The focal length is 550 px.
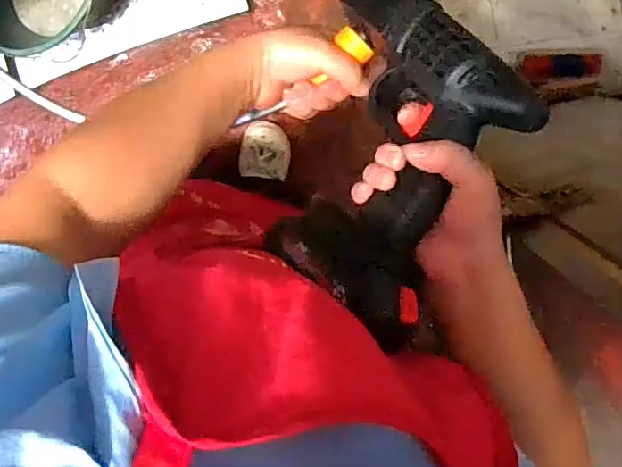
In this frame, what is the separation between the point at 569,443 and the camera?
0.343 m

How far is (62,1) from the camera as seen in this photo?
1027 millimetres

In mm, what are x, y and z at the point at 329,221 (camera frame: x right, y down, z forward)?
(13, -9, 380)

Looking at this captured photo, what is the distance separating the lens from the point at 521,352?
34.7cm

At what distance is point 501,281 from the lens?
34.9 centimetres

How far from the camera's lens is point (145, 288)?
23.7 cm

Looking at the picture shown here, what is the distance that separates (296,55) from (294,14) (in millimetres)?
815

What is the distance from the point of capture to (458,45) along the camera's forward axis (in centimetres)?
35.5

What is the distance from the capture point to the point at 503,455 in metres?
0.243

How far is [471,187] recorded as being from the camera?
13.61 inches

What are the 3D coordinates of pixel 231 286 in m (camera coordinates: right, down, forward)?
(-0.035, 0.023, 0.241)

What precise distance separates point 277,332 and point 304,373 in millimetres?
29

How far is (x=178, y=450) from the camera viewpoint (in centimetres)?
16.7

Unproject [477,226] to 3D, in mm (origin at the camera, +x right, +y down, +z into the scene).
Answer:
(108, -5, 345)
